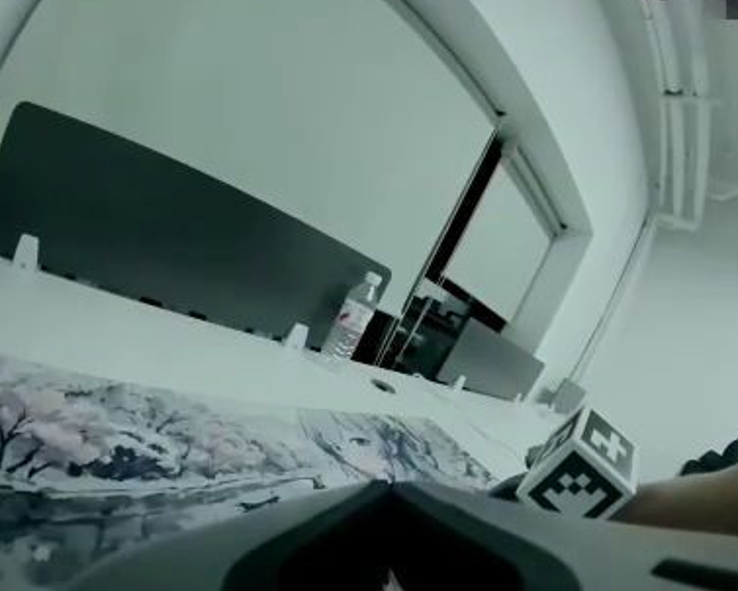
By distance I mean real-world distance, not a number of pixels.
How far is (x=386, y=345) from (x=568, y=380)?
1464 mm

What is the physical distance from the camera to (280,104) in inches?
25.63

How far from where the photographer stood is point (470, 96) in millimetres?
911

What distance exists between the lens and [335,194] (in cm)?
79.4

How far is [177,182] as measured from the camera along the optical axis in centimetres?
44.5

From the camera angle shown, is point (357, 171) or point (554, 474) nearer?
point (554, 474)

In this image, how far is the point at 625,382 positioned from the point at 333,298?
102.04 inches

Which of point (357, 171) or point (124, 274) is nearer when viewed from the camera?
point (124, 274)

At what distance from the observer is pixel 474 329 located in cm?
94.6

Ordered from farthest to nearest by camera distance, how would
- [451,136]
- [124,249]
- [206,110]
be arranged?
[451,136], [206,110], [124,249]

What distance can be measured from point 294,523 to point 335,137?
83.1 cm

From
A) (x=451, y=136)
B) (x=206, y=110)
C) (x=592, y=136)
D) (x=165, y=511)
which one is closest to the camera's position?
(x=165, y=511)

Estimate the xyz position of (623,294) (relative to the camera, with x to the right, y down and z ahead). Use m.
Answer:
(2.138, -0.078, 2.021)

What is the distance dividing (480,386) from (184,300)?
104.1 centimetres

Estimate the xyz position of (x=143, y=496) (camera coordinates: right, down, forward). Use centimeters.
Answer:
(-17.6, 14.5, 16.5)

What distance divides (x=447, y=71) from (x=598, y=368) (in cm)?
249.9

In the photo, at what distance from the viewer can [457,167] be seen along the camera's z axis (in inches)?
38.34

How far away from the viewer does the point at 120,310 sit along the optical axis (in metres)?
0.42

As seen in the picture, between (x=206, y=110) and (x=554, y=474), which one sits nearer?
(x=554, y=474)

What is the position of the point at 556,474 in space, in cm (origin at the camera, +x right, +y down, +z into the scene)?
(13.6, 12.6, 16.5)

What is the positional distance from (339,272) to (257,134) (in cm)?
38.4

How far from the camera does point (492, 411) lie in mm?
917

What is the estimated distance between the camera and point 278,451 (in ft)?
0.98
